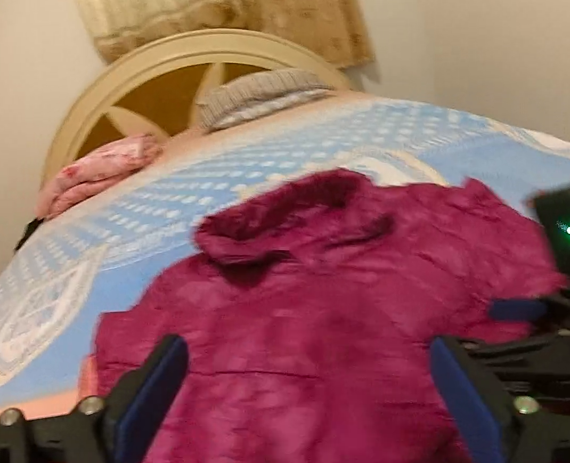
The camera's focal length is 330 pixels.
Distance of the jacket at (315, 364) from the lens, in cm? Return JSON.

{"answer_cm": 22.9}

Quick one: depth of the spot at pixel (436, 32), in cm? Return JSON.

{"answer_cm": 154.8}

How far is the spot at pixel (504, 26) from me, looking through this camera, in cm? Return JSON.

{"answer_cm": 104.2}

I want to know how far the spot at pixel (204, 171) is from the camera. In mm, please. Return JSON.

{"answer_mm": 839}

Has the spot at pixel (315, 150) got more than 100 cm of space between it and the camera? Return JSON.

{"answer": false}

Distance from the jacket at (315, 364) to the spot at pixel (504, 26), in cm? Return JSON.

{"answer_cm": 166.8}

